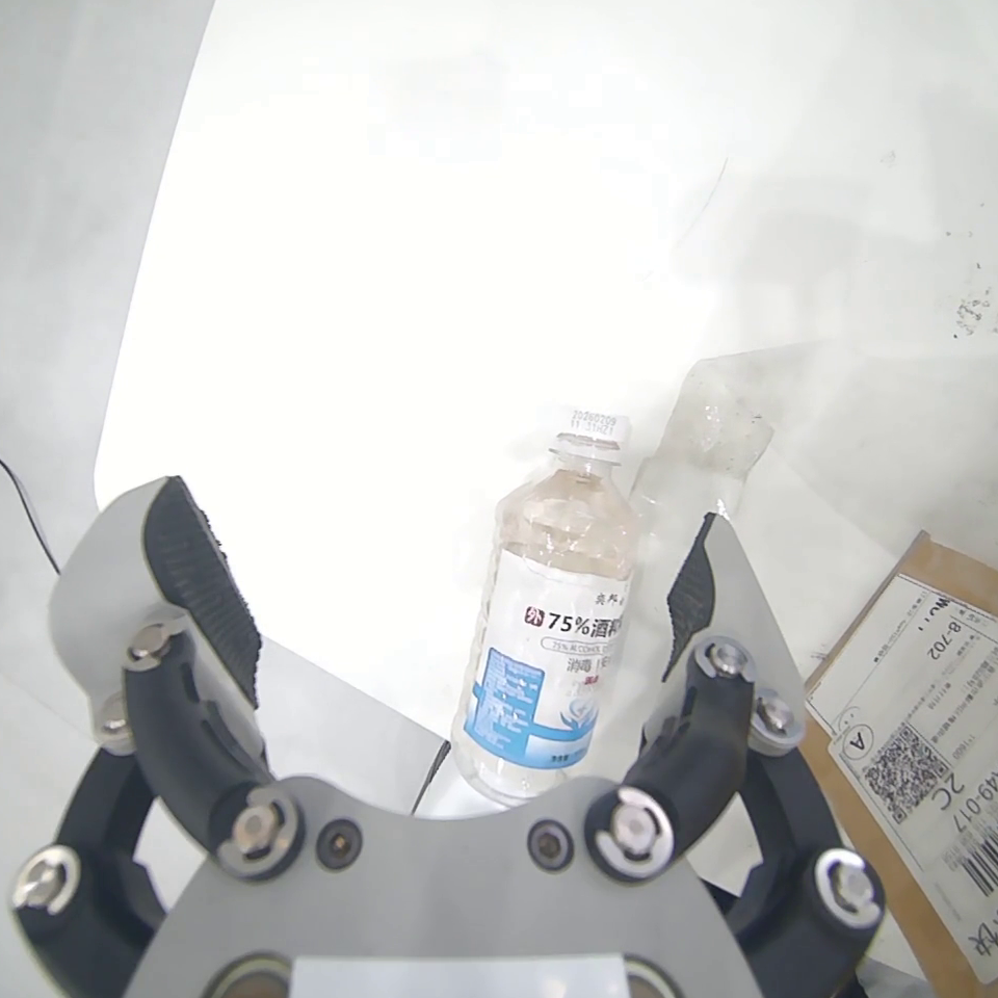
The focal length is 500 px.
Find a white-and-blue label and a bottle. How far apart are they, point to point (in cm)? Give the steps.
White-and-blue label: pixel (554, 625), depth ≈ 20.2 cm
Bottle: pixel (568, 533), depth ≈ 20.0 cm
Offset in the image plane ≈ 3.8 cm
Depth offset = 20.2 - 20.0 = 0.2 cm
Distance = sqrt(offset in the image plane^2 + depth offset^2) = sqrt(3.8^2 + 0.2^2) = 3.8 cm
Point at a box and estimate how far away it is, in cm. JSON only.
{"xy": [970, 742], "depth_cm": 14.6}
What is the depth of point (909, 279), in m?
0.199
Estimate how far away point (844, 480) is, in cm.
22.1
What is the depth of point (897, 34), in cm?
18.2
